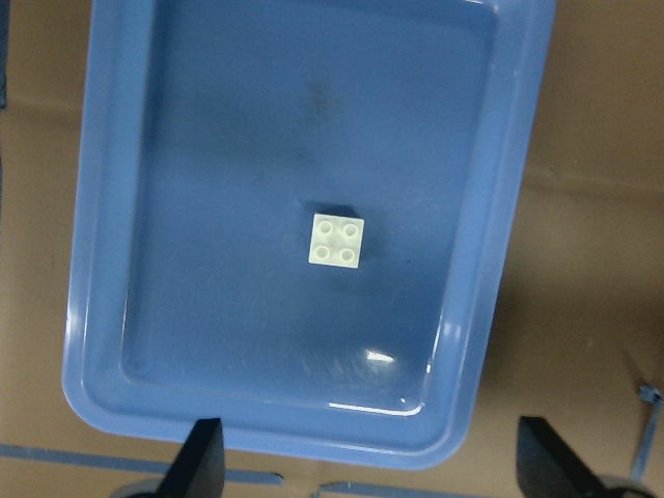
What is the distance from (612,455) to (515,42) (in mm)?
350

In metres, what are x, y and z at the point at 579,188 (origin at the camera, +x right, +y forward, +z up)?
(0.186, 0.368, 0.046)

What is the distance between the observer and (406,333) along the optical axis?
373 millimetres

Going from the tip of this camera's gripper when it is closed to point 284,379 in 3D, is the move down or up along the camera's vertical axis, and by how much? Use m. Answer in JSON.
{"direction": "down", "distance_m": 0.043}

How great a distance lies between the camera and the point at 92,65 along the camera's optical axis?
12.04 inches

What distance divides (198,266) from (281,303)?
68 millimetres

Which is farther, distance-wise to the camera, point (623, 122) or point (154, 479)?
point (154, 479)

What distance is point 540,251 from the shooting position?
374mm

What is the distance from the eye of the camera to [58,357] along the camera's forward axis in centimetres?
36.7

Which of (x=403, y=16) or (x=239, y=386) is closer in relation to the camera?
(x=403, y=16)

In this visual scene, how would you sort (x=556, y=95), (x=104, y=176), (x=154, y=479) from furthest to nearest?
(x=154, y=479)
(x=556, y=95)
(x=104, y=176)

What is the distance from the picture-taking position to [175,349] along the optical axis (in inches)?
14.33

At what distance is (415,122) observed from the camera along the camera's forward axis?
348 mm

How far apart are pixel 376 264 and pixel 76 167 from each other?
0.229 meters

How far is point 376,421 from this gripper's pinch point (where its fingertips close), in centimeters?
22.6

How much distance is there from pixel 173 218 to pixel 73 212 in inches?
2.85

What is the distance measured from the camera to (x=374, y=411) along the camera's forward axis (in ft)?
1.246

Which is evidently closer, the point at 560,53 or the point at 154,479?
the point at 560,53

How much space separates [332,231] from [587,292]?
211mm

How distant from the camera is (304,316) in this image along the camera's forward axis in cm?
36.8

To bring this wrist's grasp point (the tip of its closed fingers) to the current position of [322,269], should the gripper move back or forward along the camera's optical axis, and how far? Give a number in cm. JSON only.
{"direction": "forward", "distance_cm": 20.3}

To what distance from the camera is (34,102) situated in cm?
33.4

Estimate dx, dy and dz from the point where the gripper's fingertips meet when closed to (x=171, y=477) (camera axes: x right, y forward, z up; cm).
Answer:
(-5.1, -4.8, 0.4)

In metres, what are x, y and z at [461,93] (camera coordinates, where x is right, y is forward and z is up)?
(0.089, 0.342, 0.110)

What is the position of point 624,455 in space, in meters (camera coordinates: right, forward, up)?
(0.248, 0.411, -0.179)

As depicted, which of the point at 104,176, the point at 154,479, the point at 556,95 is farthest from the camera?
the point at 154,479

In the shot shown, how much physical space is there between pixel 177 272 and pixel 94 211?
0.071m
